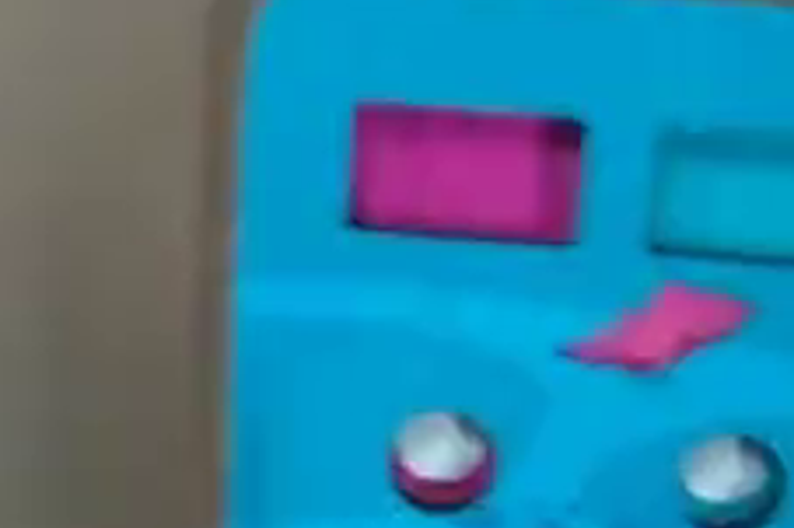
[INFO] the pink block seen at (435, 169) estimated length: 25 mm
[INFO] breadth of the pink block seen at (435, 169): 14 mm
